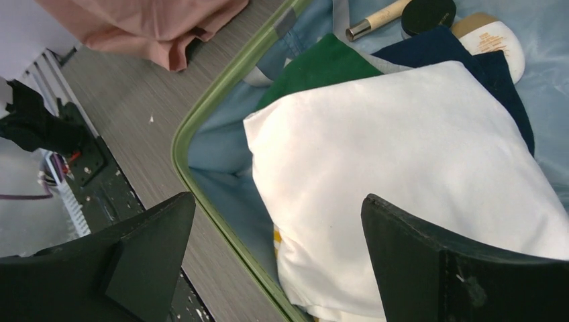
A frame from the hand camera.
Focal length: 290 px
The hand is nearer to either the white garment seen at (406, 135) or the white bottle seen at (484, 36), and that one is the white garment.
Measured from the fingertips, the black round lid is 35 centimeters away.
